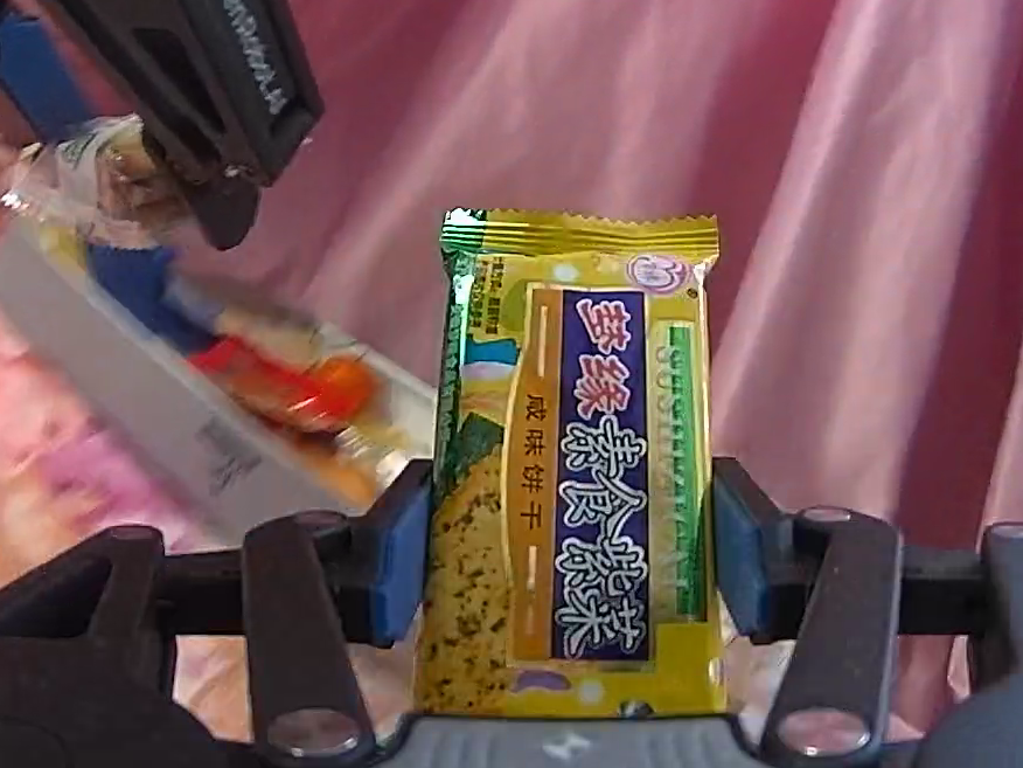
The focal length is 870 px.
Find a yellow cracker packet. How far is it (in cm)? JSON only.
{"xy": [572, 596], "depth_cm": 12.1}
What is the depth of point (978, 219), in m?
0.420
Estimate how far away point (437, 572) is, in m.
0.123
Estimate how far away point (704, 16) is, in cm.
48.6
